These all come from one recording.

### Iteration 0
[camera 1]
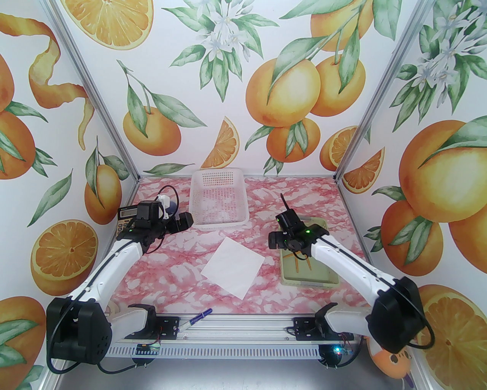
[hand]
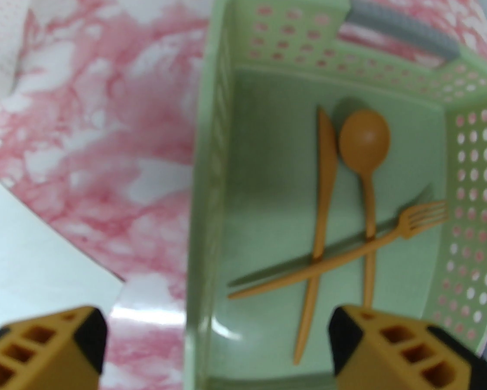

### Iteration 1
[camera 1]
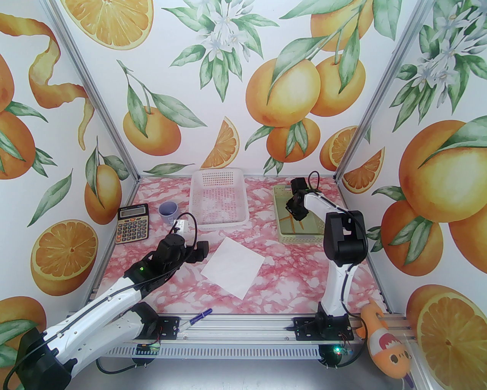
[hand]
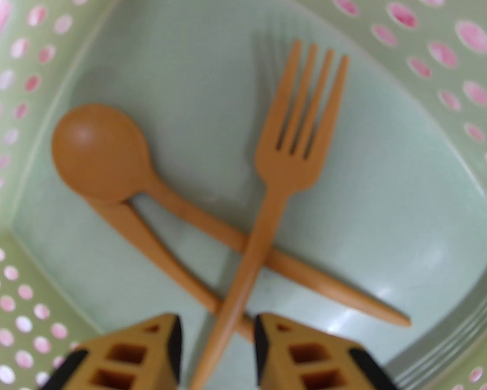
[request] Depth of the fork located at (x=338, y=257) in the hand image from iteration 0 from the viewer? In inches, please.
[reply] Its depth is about 7.3 inches.
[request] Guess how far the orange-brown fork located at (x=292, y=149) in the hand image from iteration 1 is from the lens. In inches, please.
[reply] Approximately 3.8 inches.
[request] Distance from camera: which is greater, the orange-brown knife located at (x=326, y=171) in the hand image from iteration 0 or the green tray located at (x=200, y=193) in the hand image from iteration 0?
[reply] The orange-brown knife is more distant.
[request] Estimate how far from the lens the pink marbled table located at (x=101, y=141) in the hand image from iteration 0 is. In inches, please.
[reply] Maybe 7.1 inches.
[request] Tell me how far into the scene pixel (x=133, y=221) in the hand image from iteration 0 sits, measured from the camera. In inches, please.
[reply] Maybe 7.3 inches.
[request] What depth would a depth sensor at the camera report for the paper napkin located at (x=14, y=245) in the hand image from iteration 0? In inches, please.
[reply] Looks like 6.9 inches.
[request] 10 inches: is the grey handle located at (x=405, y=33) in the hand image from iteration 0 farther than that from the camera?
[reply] No.
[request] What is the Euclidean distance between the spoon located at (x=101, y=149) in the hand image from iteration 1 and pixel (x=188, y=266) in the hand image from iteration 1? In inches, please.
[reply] The distance is about 2.3 inches.
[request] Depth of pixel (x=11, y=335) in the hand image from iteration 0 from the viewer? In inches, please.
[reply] The camera is 2.1 inches from pixel (x=11, y=335) in the hand image from iteration 0.
